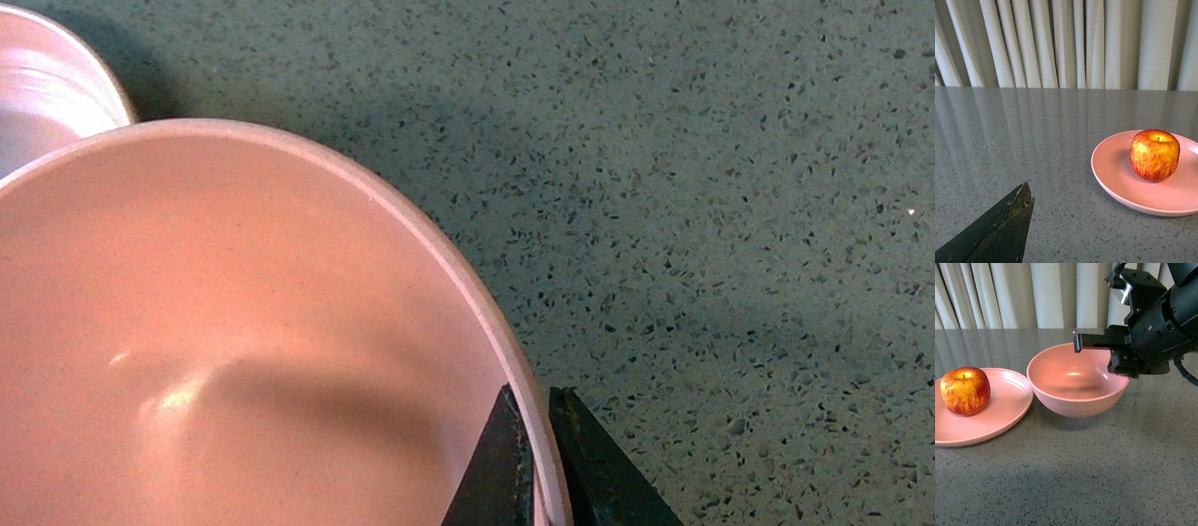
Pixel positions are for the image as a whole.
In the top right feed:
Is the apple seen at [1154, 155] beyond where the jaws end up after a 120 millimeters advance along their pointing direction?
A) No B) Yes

B) Yes

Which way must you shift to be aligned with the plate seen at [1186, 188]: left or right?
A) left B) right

B) right

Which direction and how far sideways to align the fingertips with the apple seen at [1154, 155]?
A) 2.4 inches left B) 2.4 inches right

B) 2.4 inches right

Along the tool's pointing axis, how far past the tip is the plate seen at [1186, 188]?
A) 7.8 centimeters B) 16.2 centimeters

B) 16.2 centimeters

